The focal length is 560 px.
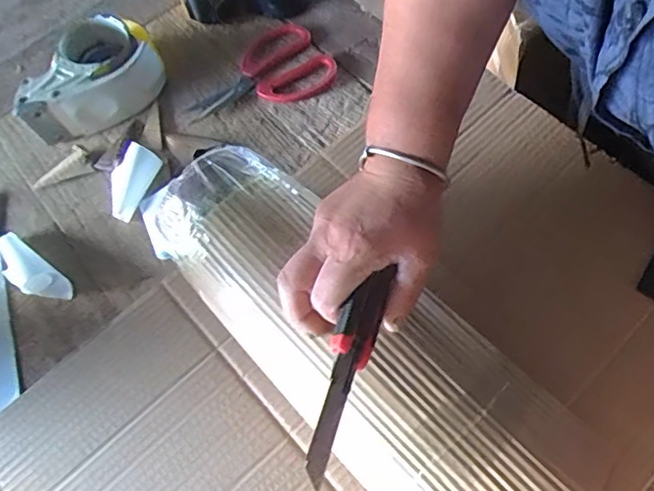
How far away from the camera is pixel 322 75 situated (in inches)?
26.63

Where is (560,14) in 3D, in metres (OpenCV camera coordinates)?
(0.123, -0.121, 0.283)

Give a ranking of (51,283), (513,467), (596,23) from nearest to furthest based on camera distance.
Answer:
(596,23)
(513,467)
(51,283)

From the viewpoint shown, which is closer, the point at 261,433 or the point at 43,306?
the point at 261,433

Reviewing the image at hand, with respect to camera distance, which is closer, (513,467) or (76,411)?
(513,467)

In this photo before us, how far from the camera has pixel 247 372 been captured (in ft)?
1.72

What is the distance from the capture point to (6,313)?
0.58 meters

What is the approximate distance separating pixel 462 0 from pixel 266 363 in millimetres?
319

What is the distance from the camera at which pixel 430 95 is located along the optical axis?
36.5 centimetres

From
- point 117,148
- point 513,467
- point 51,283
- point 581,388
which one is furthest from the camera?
point 117,148

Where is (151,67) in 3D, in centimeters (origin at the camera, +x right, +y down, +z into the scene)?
(-20.0, -20.4, 66.0)

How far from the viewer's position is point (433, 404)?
0.37 metres

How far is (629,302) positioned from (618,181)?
127 millimetres

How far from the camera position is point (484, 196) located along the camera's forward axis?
1.905ft

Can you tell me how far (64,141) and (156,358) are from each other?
0.29 m

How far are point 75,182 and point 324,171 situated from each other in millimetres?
273

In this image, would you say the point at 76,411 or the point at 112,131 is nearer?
the point at 76,411

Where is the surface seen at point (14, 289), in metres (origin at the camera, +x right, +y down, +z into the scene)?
(-0.308, 0.043, 0.583)

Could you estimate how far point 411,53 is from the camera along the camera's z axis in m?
0.37

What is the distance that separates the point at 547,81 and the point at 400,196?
0.57 meters

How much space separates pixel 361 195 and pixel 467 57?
117mm

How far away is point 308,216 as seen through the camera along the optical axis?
459mm

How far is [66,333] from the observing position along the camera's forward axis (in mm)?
562
